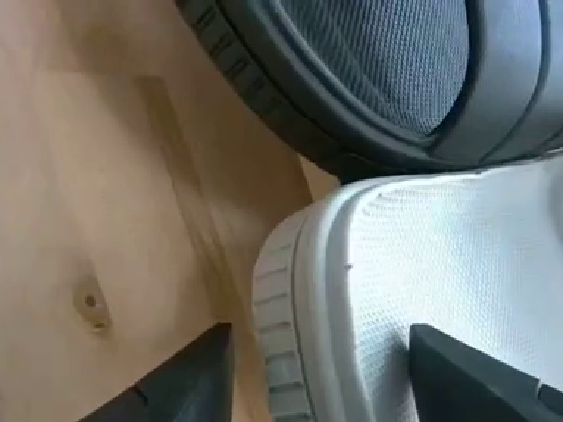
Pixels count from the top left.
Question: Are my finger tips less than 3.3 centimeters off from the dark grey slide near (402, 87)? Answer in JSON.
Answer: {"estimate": false}

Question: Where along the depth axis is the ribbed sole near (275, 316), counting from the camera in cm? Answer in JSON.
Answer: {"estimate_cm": 10.2}

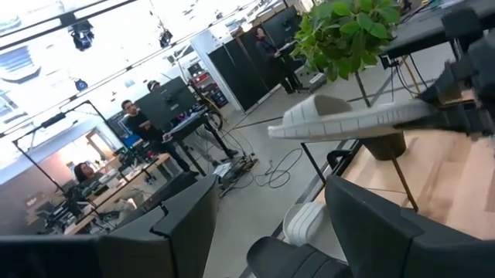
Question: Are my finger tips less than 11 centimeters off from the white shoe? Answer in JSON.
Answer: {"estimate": false}

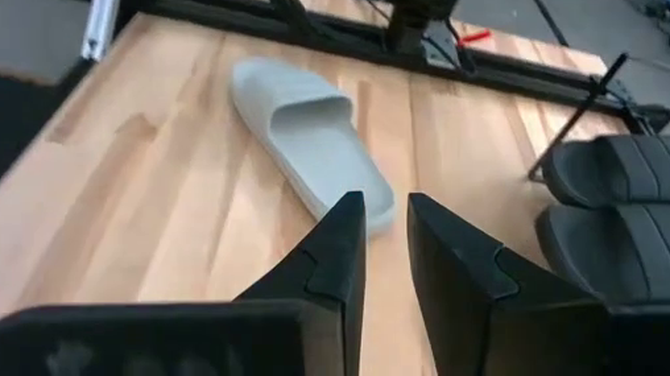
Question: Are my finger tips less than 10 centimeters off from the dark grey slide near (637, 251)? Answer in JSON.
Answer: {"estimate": false}

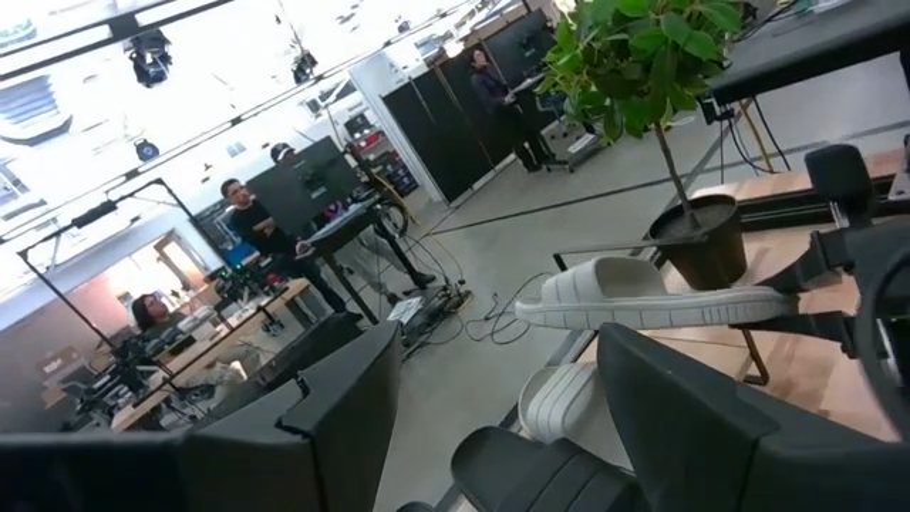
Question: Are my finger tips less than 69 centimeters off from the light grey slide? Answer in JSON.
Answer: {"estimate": true}

